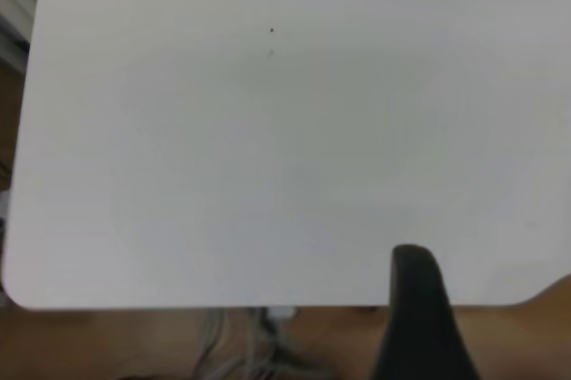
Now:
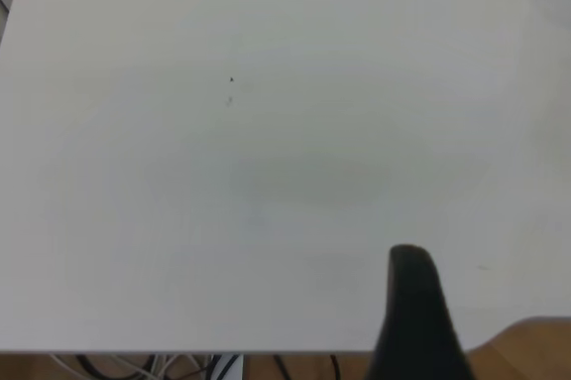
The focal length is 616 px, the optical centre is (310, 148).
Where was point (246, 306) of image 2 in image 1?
[295, 264]
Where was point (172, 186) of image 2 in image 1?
[216, 145]
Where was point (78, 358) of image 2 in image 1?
hidden
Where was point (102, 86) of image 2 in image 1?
[139, 41]
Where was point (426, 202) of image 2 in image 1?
[473, 156]
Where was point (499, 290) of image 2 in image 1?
[548, 245]
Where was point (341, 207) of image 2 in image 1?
[386, 163]
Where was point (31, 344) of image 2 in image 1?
[95, 301]
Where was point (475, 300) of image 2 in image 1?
[523, 256]
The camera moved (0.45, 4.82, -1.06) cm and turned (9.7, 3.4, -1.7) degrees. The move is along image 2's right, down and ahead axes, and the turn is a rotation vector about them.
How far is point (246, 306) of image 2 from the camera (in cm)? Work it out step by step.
Same point in image 1: (295, 264)
Lens distortion: small
Corrected for the turn = (295, 264) rotated by (-9.7, -3.4, 1.7) degrees = (251, 376)
Disparity in y = 376 - 306 = 70 px
Pixels from centre = 376 - 148 = 228 px
Depth = (focal length * move down - pixels from centre * move ahead) / disparity = (616 * 4.82 - 228 * (-1.06)) / 70 = (2969.12 - (-241.68)) / 70 = 3210.8 / 70 = 45.9 cm
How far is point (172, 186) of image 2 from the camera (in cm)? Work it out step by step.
Same point in image 1: (216, 145)
Lens distortion: small
Corrected for the turn = (216, 145) rotated by (-9.7, -3.4, 1.7) degrees = (175, 247)
Disparity in y = 247 - 186 = 61 px
Pixels from centre = 247 - 148 = 99 px
Depth = (focal length * move down - pixels from centre * move ahead) / disparity = (616 * 4.82 - 99 * (-1.06)) / 61 = (2969.12 - (-104.94)) / 61 = 3074.06 / 61 = 50.4 cm
